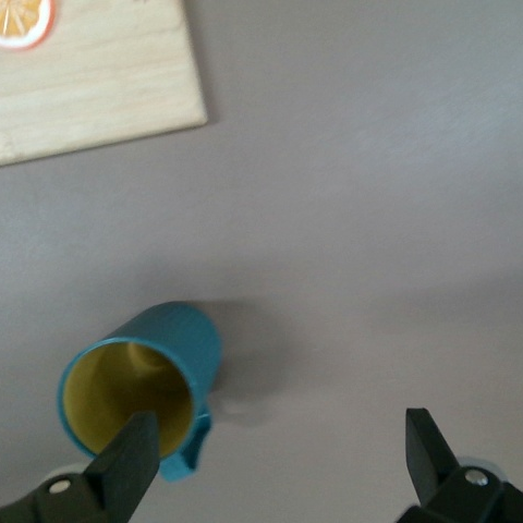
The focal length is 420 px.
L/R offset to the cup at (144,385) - 11.4 cm left
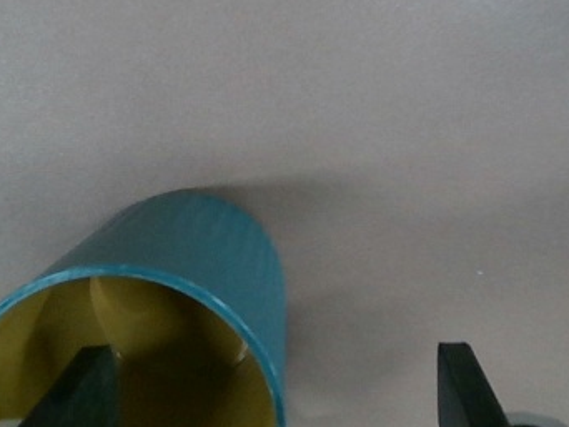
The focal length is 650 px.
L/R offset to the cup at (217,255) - 1.6 cm left
